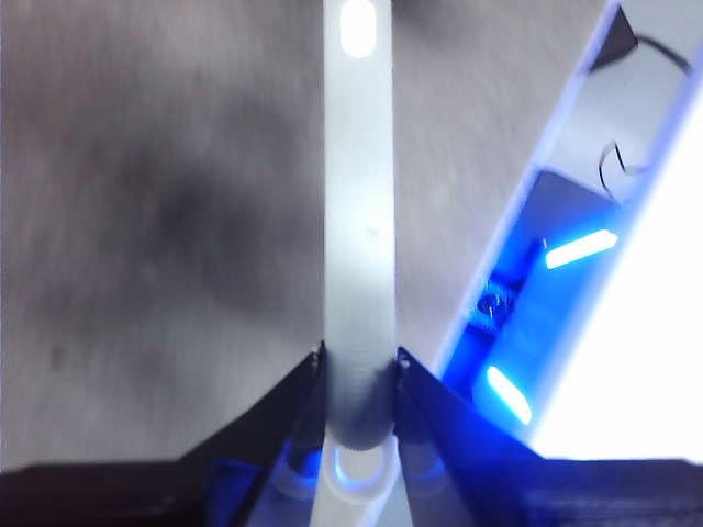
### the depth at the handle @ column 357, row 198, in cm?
11.7 cm.

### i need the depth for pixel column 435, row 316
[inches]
8.8 in.

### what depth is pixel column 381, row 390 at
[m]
0.118 m.

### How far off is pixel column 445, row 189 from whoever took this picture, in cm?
22.6 cm.

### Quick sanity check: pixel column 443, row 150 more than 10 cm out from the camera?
Yes.

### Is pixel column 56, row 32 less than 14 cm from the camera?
No.

